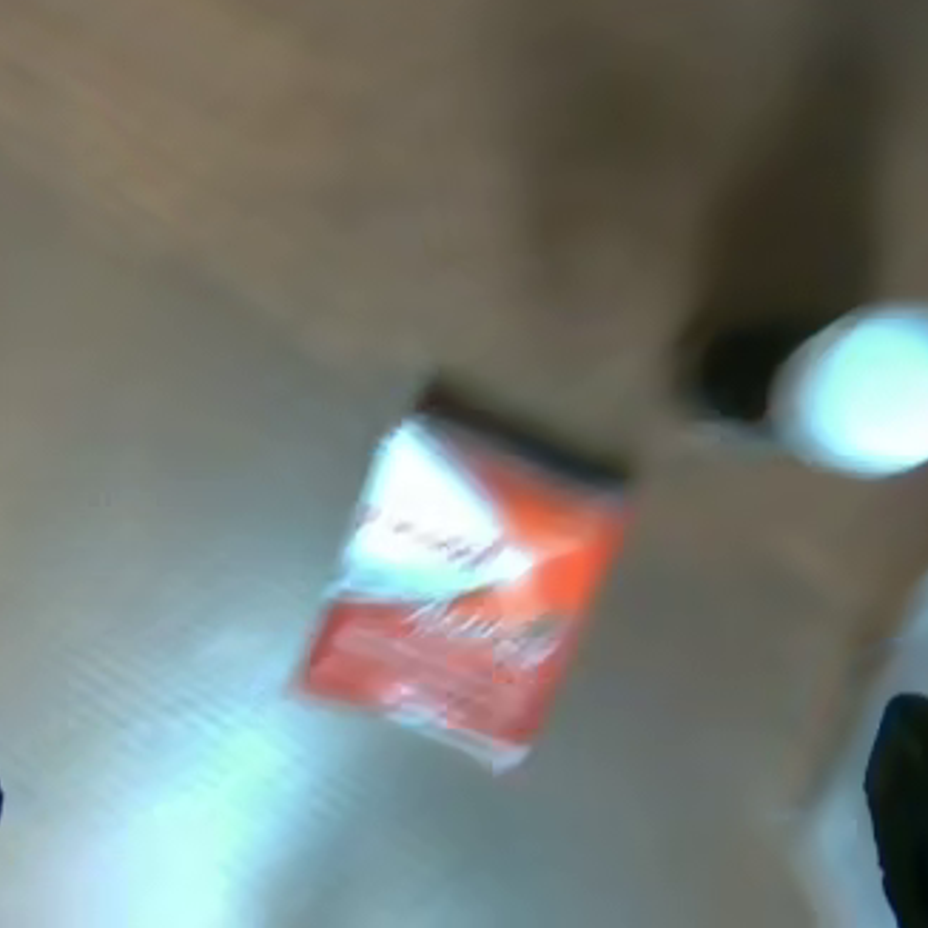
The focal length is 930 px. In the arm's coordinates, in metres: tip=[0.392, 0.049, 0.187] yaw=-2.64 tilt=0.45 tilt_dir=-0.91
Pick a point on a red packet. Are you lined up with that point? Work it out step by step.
Red packet: at (488, 533)
Where the gripper would land: (450, 538)
Offset right in the picture ≈ 0.011 m
Offset up in the picture ≈ 0.002 m
Picture right, in the arm's axes = (cos(yaw), sin(yaw)) = (cos(-2.64), sin(-2.64)) = (-0.877, -0.481)
Picture up, in the arm's axes = (-sin(yaw), cos(yaw)) = (0.481, -0.877)
Move = offset right × picture right + offset up × picture up = 0.011 × (-0.877, -0.481) + 0.002 × (0.481, -0.877) = (-0.009, -0.007) m
New position = tip + move = (0.392, 0.049) + (-0.009, -0.007) = (0.383, 0.042) m
Distance to move = √((-0.009)² + (-0.007)²) = 0.011 m
Lined up (within 0.02 m)? 0.011 < 0.02, so yes
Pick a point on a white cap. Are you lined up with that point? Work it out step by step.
White cap: at (886, 382)
Where the gripper would land: (450, 538)
Offset right in the picture ≈ 0.083 m
Offset up in the picture ≈ 0.042 m
Picture right, in the arm's axes = (cos(yaw), sin(yaw)) = (cos(-2.64), sin(-2.64)) = (-0.877, -0.481)
Picture up, in the arm's axes = (-sin(yaw), cos(yaw)) = (0.481, -0.877)
Move = offset right × picture right + offset up × picture up = 0.083 × (-0.877, -0.481) + 0.042 × (0.481, -0.877) = (-0.053, -0.077) m
New position = tip + move = (0.392, 0.049) + (-0.053, -0.077) = (0.339, -0.028) m
Distance to move = √((-0.053)² + (-0.077)²) = 0.093 m
Lined up (within 0.02 m)? 0.093 ≥ 0.02, so no
